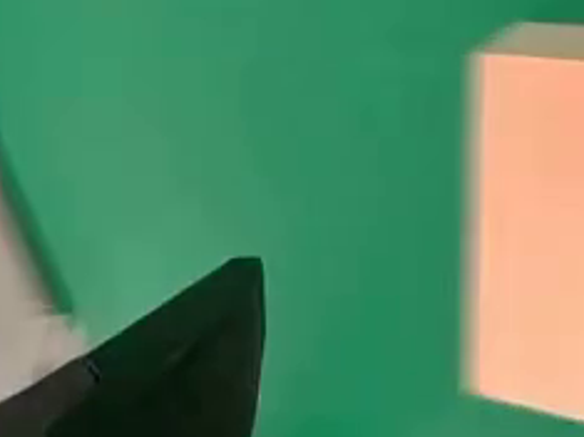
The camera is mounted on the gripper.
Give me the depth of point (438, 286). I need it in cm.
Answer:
About 17.1 centimeters from the camera.
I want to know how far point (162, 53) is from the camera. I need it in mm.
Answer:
Depth: 193 millimeters.
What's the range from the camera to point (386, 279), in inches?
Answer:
Around 7.0 inches.
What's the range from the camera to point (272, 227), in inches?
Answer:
Looks like 7.6 inches.
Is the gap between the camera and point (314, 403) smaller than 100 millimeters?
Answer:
no
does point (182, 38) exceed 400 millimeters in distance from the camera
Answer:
no
